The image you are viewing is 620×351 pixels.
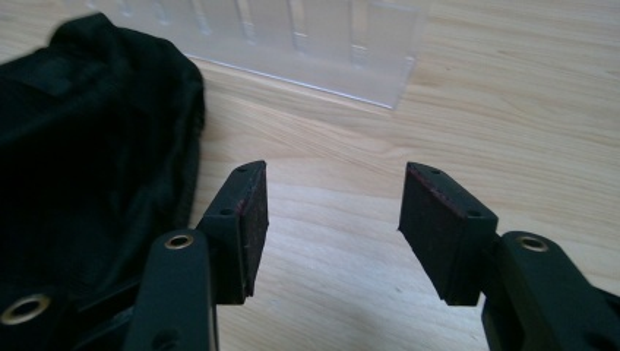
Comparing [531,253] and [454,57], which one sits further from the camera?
[454,57]

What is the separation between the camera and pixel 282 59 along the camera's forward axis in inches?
8.83

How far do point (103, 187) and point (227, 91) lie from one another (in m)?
0.10

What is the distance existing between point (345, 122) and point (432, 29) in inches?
5.61

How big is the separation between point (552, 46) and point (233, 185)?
300 millimetres

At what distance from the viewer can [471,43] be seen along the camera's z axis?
0.26 metres

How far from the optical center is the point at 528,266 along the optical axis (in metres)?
0.06

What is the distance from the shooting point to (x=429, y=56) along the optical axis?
9.85 inches

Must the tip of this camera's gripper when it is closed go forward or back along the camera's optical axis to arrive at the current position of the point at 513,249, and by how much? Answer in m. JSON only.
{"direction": "back", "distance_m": 0.046}

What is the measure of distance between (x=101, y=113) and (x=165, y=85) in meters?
0.04

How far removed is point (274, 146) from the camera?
19.5 cm

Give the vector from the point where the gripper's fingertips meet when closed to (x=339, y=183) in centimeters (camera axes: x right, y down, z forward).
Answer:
(1.0, 0.1, 6.8)

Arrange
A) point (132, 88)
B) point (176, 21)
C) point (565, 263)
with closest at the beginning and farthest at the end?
point (565, 263)
point (132, 88)
point (176, 21)

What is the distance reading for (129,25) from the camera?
26.1 centimetres

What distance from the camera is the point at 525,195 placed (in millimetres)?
171

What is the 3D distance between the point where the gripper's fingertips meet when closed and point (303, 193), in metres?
0.07

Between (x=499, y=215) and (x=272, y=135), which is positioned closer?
(x=499, y=215)

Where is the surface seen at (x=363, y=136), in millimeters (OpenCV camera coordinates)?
(36, -25, 199)

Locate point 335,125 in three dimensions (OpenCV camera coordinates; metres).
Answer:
(0.019, -0.033, 0.205)

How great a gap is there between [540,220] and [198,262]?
0.17 m

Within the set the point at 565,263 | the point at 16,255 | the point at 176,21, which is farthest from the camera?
the point at 176,21

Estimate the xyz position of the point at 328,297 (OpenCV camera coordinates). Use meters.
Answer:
(0.010, 0.055, 0.141)

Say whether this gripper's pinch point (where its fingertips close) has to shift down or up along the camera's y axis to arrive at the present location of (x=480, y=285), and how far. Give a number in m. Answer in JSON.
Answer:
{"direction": "down", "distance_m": 0.023}

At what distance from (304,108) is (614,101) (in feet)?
0.70

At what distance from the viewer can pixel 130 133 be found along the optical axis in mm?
187

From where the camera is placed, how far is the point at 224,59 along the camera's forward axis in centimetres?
24.7
